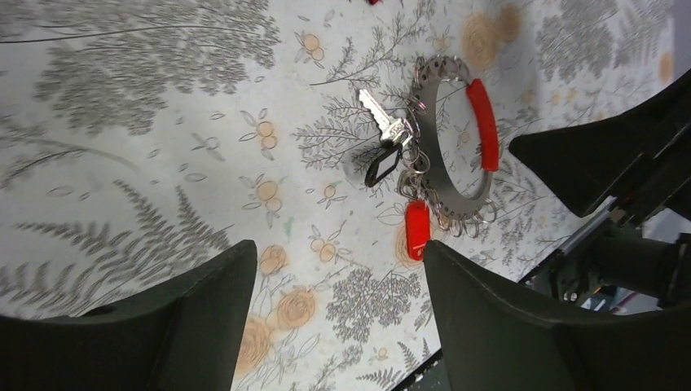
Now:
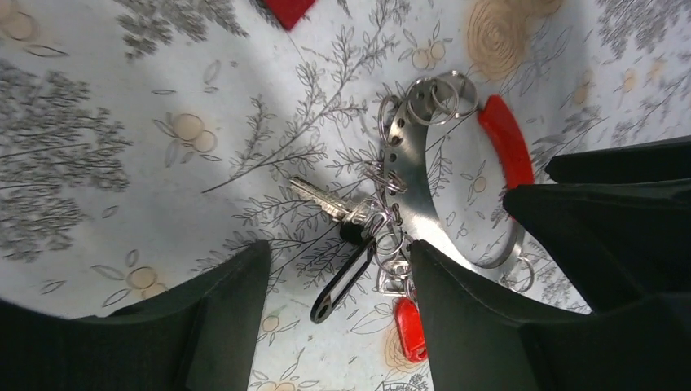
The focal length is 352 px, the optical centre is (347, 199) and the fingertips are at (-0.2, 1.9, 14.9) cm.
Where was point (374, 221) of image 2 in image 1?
[403, 135]
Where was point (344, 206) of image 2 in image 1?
[386, 121]
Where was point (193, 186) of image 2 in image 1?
[306, 79]
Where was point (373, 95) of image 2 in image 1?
[410, 57]
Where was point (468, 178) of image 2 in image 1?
[458, 130]
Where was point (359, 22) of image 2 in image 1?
[407, 12]
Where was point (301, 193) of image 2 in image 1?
[365, 101]
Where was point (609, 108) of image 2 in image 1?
[544, 112]
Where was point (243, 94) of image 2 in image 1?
[342, 33]
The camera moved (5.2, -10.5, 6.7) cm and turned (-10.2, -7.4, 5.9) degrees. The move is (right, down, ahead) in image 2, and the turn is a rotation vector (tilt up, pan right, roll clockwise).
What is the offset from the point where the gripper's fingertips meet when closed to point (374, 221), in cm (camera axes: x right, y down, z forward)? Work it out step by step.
Match in image 1: (403, 135)
Lens distortion: small
Corrected for the turn = (403, 135) rotated by (10.2, 7.4, -5.9) degrees = (444, 56)
Parallax in y = 56 - 221 = -165 px
Pixels from centre = 56 - 199 = -143 px
Depth = (focal length · move down - pixels from centre · move ahead) / parallax = (352 · (-10.5) - (-143) · 6.7) / (-165) = (-3696 - (-958.1)) / (-165) = -2737.9 / (-165) = 16.6 cm
Right of the camera = (x - centre x) · depth / focal length = (374 - 347) · 16.6 / 352 = 1.3 cm
Down from the camera = (y - centre y) · depth / focal length = (221 - 199) · 16.6 / 352 = 1.0 cm
From the fingertips = (right, down, depth) - fingertips = (1.3, 1.0, 16.6) - (-0.2, 1.9, 14.9) = (1.5, -0.9, 1.7) cm
Would the fingertips close on that exact spot? no
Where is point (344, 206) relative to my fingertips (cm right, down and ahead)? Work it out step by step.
Match in image 1: (386, 121)
Lens distortion: small
Corrected for the turn = (386, 121) rotated by (10.2, 7.4, -5.9) degrees = (424, 43)
Parallax in y = 43 - 206 = -163 px
Pixels from centre = 43 - 199 = -156 px
Depth = (focal length · move down - pixels from centre · move ahead) / parallax = (352 · (-10.5) - (-156) · 6.7) / (-163) = (-3696 - (-1045.2)) / (-163) = -2650.8 / (-163) = 16.3 cm
Right of the camera = (x - centre x) · depth / focal length = (344 - 347) · 16.3 / 352 = -0.1 cm
Down from the camera = (y - centre y) · depth / focal length = (206 - 199) · 16.3 / 352 = 0.3 cm
From the fingertips = (right, down, depth) - fingertips = (-0.1, 0.3, 16.3) - (-0.2, 1.9, 14.9) = (0.1, -1.6, 1.4) cm
Would the fingertips close on that exact spot? no
